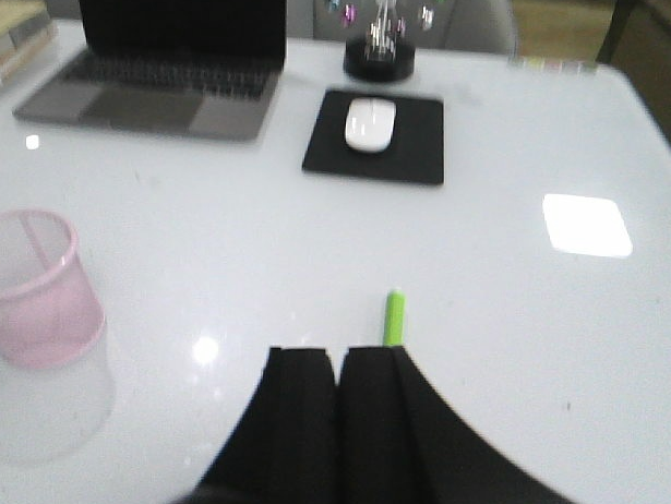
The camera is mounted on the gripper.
I want to know how far point (381, 364) is from the camera. Report lengths in centimetres.
It's 10.8 centimetres away.
How far does point (40, 44) lie from the point of view of this shot? Report lengths in centimetres.
76.1 centimetres.
Which object, point (595, 96) or point (370, 254), has more distance to the camera?
It's point (595, 96).
From the camera, how far is point (332, 236)? Report lengths in centimetres.
Somewhere near 53.8 centimetres.
Is point (134, 167) at less than 30 centimetres from the camera? True or false?
false
Report the depth value at point (380, 60). Report lengths in centimetres.
74.7 centimetres, roughly.
What distance separates point (40, 44) from point (381, 364)? Report lengths in centimetres.
roughly 84.4 centimetres
